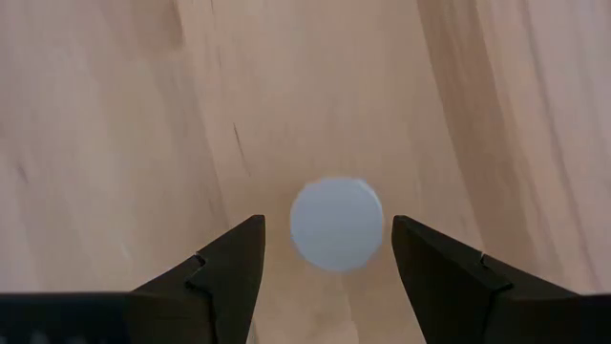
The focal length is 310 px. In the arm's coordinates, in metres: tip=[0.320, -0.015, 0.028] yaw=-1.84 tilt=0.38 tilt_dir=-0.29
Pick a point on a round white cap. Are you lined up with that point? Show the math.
Round white cap: pixel (336, 225)
Where the gripper would land: (333, 225)
Gap right in the picture ≈ -0.001 m
Gap up in the picture ≈ 0.004 m
Picture right, in the arm's axes = (cos(yaw), sin(yaw)) = (cos(-1.84), sin(-1.84)) = (-0.266, -0.964)
Picture up, in the arm's axes = (-sin(yaw), cos(yaw)) = (0.964, -0.266)
Move = gap right * picture right + gap up * picture up = -0.001 * (-0.266, -0.964) + 0.004 * (0.964, -0.266) = (0.004, 0.000) m
New position = tip + move = (0.320, -0.015) + (0.004, 0.000) = (0.324, -0.015) m
Distance to move = sqrt(0.004^2 + 0.000^2) = 0.004 m
Lined up (within 0.02 m)? 0.004 < 0.02, so yes
